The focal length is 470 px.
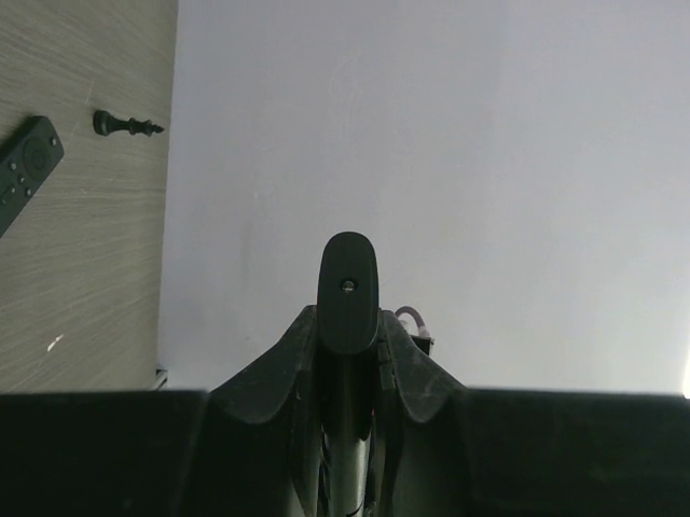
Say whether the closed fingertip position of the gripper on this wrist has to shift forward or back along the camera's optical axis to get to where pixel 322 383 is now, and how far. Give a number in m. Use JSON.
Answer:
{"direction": "back", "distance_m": 0.038}

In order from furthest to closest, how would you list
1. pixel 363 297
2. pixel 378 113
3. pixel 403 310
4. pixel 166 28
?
pixel 403 310, pixel 378 113, pixel 166 28, pixel 363 297

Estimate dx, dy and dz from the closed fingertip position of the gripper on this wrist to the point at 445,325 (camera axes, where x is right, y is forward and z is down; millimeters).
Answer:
(170, 630, 95)

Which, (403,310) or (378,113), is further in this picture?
(403,310)

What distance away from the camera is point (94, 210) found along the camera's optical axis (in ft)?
1.59

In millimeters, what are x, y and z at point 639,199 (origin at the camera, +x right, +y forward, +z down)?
(494, 764, -98)

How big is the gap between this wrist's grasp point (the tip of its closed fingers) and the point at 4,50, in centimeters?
34.5

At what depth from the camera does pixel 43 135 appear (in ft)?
1.20

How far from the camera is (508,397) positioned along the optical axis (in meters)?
0.03

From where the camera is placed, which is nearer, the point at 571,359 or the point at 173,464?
the point at 173,464

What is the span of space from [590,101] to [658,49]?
0.14m

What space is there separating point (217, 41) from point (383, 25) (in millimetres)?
249

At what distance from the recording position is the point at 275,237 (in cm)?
74.0

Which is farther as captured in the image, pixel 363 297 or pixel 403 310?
pixel 403 310

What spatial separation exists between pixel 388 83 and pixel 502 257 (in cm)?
33.6

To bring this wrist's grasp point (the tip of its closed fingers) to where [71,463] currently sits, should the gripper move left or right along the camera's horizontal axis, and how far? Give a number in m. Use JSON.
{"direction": "left", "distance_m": 0.018}

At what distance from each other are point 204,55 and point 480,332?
0.62 m

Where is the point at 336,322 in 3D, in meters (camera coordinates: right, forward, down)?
(-0.002, 0.108, 0.015)

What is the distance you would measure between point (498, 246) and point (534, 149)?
165 millimetres

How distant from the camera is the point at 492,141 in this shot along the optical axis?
0.74m

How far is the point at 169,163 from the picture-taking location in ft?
2.32

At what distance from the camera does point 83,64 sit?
17.19 inches

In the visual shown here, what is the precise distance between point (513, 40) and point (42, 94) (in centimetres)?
64.0

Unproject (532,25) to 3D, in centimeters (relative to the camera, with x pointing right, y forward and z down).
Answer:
(29.0, 71.1, -36.1)

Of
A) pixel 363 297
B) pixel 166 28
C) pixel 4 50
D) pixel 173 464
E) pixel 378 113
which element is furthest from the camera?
pixel 378 113

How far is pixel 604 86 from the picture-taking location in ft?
2.40

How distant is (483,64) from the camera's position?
28.21 inches
